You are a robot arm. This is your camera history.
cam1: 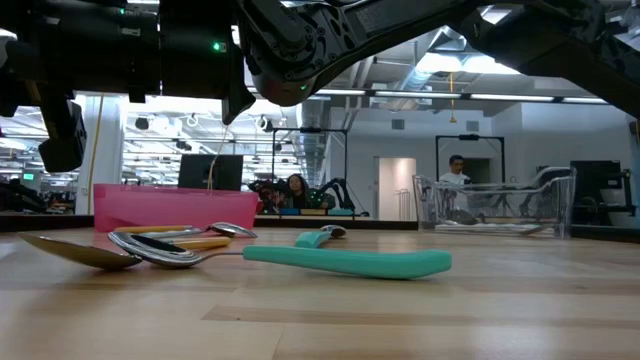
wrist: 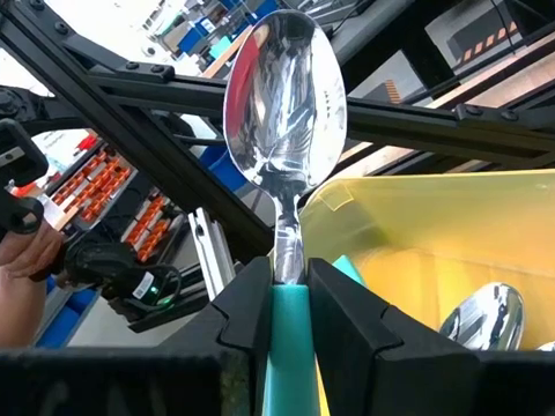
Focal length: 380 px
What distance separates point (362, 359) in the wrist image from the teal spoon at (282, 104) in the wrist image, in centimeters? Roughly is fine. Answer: 8 centimetres
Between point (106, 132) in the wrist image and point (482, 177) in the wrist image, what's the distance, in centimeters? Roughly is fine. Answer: 25 centimetres
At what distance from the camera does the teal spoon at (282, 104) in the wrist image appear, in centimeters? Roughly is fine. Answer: 11 centimetres
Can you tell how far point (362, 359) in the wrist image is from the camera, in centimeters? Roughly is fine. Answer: 7 centimetres
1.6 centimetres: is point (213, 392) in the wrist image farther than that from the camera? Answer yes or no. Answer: Yes
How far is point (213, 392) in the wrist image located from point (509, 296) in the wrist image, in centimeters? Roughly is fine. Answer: 19 centimetres
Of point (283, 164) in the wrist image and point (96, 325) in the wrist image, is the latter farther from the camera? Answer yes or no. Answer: Yes
